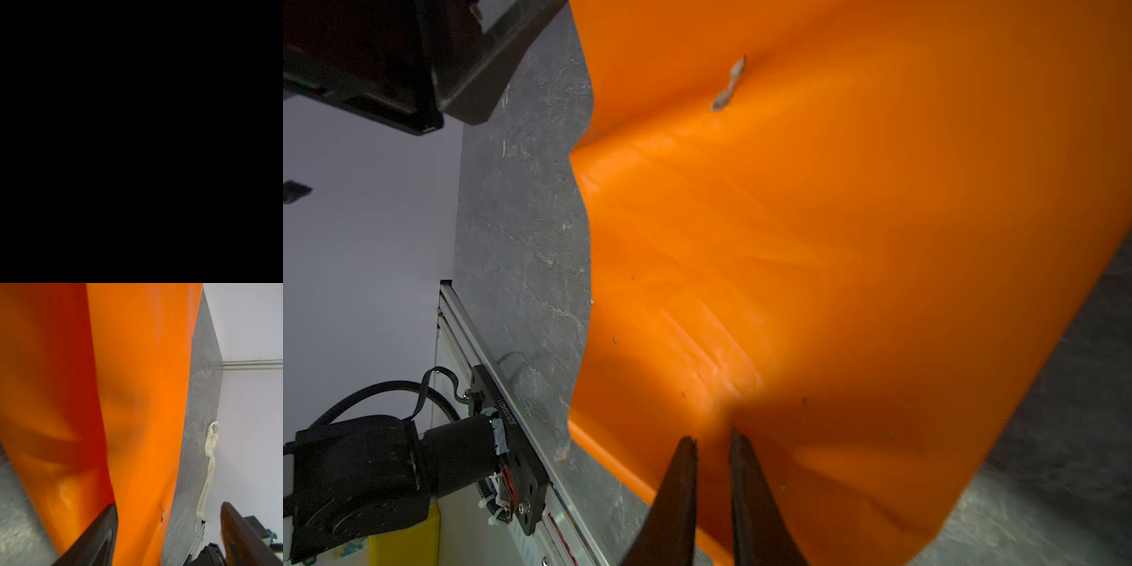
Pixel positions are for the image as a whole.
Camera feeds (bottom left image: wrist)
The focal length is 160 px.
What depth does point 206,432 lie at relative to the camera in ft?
1.806

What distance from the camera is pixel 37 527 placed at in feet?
0.450

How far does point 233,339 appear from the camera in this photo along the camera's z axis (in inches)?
21.62

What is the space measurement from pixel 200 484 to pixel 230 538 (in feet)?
1.779

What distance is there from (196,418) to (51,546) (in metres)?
0.386

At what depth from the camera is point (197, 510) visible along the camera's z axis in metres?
0.558

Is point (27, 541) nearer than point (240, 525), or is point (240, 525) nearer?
point (240, 525)

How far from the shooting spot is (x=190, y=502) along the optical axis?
474 millimetres

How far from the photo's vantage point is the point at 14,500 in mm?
123

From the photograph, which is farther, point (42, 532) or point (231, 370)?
point (231, 370)

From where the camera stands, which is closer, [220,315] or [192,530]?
[220,315]

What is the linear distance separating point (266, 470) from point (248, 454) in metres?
0.090

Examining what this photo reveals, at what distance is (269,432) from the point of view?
2.007 feet

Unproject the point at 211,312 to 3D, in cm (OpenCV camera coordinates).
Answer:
(21.1, -31.6, 44.8)

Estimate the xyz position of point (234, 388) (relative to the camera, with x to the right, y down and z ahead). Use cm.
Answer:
(44.8, -16.2, 70.1)

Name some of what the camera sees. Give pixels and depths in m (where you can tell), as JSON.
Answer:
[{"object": "cream printed ribbon", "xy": [211, 442], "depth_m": 0.582}, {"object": "paper", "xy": [145, 381]}]

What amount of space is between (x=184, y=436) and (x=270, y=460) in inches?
20.40

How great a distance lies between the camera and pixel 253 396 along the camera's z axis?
25.75 inches
